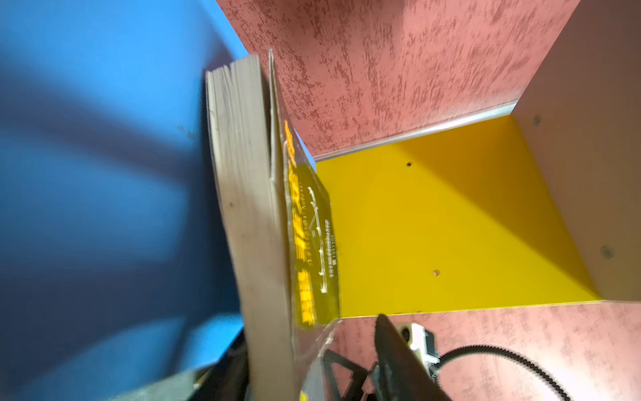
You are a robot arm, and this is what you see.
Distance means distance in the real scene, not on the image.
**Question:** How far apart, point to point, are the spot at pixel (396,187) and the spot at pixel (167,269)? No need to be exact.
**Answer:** 26 cm.

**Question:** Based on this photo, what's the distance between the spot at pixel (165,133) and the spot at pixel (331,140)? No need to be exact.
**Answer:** 62 cm.

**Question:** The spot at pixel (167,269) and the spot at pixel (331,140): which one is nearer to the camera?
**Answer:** The spot at pixel (167,269).

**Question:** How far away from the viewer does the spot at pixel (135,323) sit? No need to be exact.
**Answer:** 7 cm.

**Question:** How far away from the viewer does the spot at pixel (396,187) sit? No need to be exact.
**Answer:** 29 cm.

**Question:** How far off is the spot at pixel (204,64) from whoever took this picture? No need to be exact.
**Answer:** 13 cm.

